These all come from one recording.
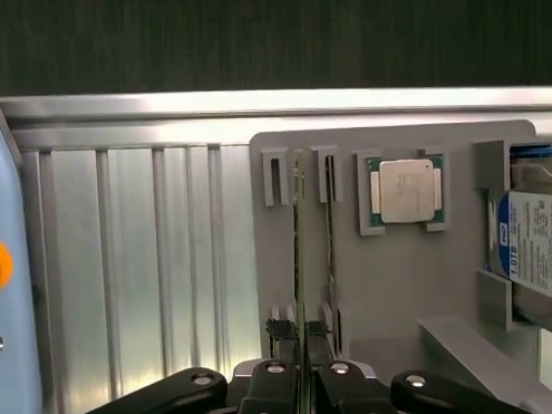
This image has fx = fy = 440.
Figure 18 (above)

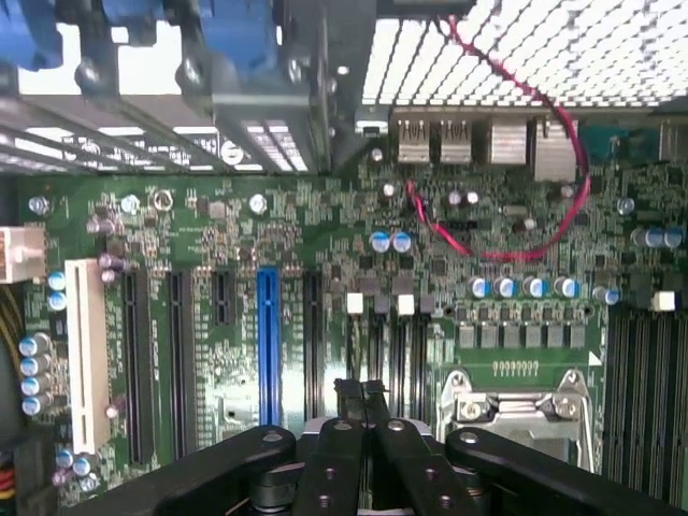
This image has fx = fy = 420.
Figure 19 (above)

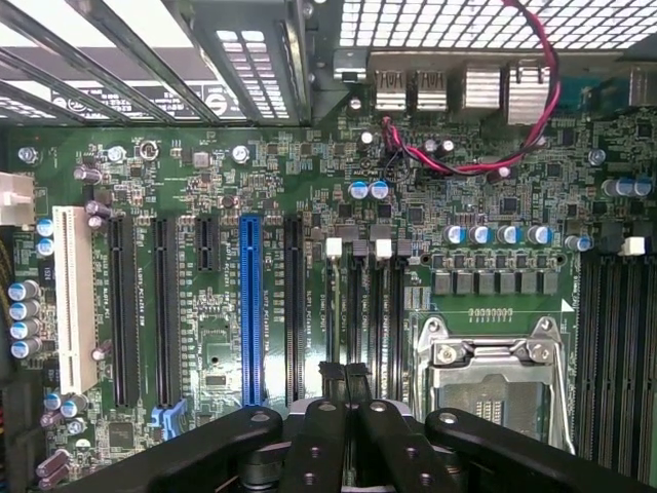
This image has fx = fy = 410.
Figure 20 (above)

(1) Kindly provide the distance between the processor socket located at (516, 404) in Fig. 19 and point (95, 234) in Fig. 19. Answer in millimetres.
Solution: 213
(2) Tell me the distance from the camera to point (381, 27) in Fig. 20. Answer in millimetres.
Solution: 138
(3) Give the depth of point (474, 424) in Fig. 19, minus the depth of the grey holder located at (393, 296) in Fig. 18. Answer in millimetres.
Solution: -118
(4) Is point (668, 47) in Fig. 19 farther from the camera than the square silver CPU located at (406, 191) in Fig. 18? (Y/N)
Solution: N
